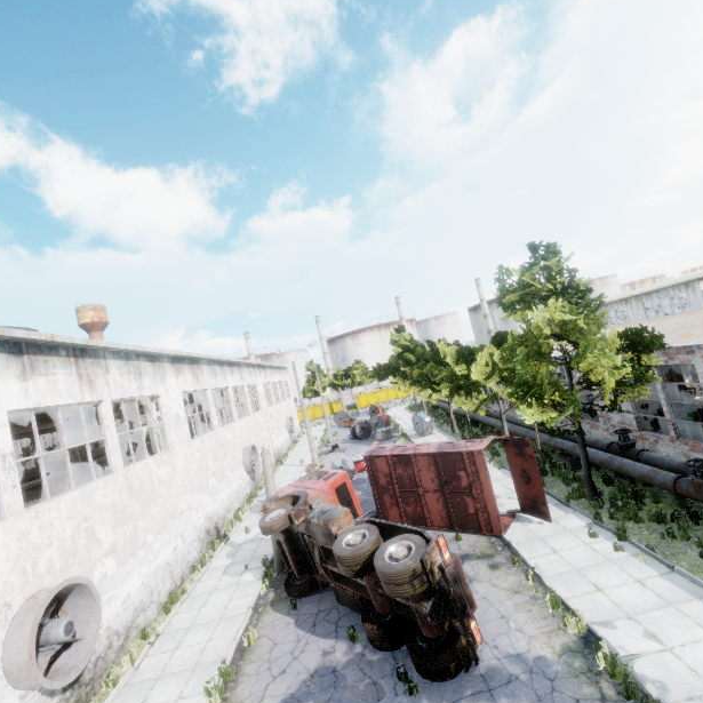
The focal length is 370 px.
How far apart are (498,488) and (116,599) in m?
15.5

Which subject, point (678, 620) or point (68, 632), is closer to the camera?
point (678, 620)

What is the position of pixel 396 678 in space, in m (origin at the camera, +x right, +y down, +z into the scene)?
(1.00, 7.36, 8.19)

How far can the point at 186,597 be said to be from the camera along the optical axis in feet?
46.1

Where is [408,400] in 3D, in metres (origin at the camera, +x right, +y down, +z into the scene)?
(9.75, 8.51, 62.20)

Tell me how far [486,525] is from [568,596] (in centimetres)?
392

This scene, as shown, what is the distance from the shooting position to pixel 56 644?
878 centimetres

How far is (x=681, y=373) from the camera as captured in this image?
24.2 m

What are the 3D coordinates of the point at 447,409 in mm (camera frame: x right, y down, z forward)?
(10079, 6200, 38301)

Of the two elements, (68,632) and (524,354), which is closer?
(68,632)

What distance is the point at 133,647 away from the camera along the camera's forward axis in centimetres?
1152

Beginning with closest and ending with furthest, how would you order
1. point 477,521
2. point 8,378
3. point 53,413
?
point 8,378 → point 477,521 → point 53,413

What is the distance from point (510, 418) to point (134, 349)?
23.1 metres

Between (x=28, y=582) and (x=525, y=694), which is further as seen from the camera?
(x=28, y=582)

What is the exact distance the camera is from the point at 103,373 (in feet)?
44.1

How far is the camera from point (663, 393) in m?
15.1

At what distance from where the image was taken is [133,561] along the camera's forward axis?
1261 centimetres

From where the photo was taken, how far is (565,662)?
759cm

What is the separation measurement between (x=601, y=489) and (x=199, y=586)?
16.6 m

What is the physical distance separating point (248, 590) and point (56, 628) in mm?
6155

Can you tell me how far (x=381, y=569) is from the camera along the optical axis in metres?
7.94

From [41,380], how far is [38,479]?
26.3m

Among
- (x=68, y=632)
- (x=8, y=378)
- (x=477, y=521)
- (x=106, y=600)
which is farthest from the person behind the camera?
(x=477, y=521)
